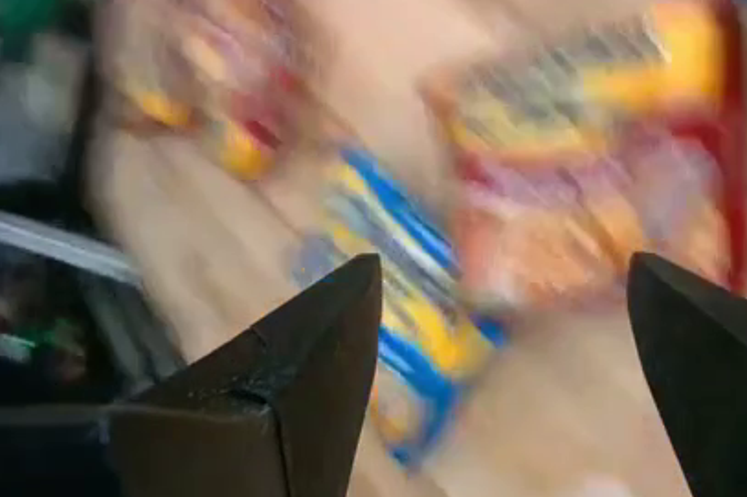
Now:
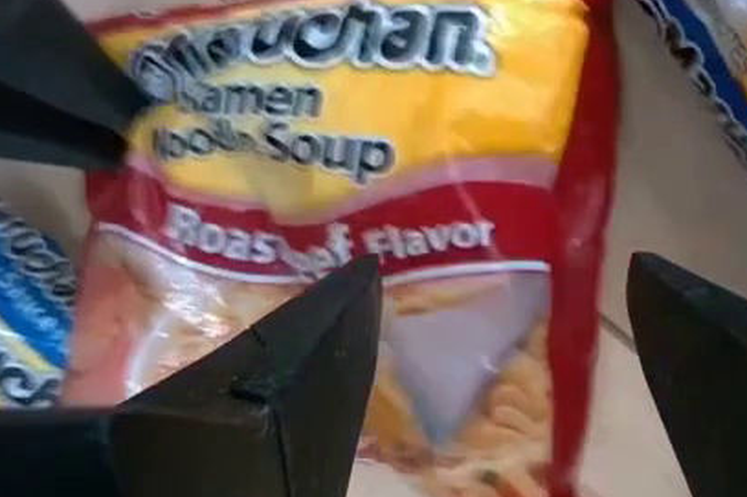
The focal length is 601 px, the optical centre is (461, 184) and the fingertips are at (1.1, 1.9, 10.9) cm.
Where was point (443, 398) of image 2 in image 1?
[660, 219]
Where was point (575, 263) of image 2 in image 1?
[729, 156]
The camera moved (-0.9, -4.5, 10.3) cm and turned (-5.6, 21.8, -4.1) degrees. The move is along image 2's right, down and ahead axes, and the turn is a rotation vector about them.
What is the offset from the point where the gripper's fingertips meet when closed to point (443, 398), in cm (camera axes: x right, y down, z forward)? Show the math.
In image 1: (660, 219)
Lens distortion: small
Without the rotation = (660, 219) rotated by (5.6, -21.8, 4.1) degrees = (424, 165)
Shift in y = 165 - 398 = -233 px
Pixels from centre = 165 - 184 = -19 px
Depth = (focal length · move down - pixels from centre · move ahead) / shift = (601 · (-4.5) - (-19) · 10.3) / (-233) = (-2704.5 - (-195.7)) / (-233) = -2508.8 / (-233) = 10.8 cm
Right of the camera = (x - centre x) · depth / focal length = (443 - 461) · 10.8 / 601 = -0.3 cm
Down from the camera = (y - centre y) · depth / focal length = (398 - 184) · 10.8 / 601 = 3.8 cm
From the fingertips = (right, down, depth) - fingertips = (-0.3, 3.8, 10.8) - (1.1, 1.9, 10.9) = (-1.4, 1.9, -0.1) cm
Between the fingers? maybe
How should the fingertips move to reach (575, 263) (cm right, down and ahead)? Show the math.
In image 1: (729, 156)
Lens distortion: small
Without the rotation = (729, 156) rotated by (5.6, -21.8, 4.1) degrees = (489, 111)
Shift in y = 111 - 263 = -152 px
Pixels from centre = 111 - 184 = -73 px
Depth = (focal length · move down - pixels from centre · move ahead) / shift = (601 · (-4.5) - (-73) · 10.3) / (-152) = (-2704.5 - (-751.9)) / (-152) = -1952.6 / (-152) = 12.8 cm
Right of the camera = (x - centre x) · depth / focal length = (575 - 461) · 12.8 / 601 = 2.4 cm
Down from the camera = (y - centre y) · depth / focal length = (263 - 184) · 12.8 / 601 = 1.7 cm
From the fingertips = (right, down, depth) - fingertips = (2.4, 1.7, 12.8) - (1.1, 1.9, 10.9) = (1.3, -0.2, 1.9) cm
Between the fingers? no
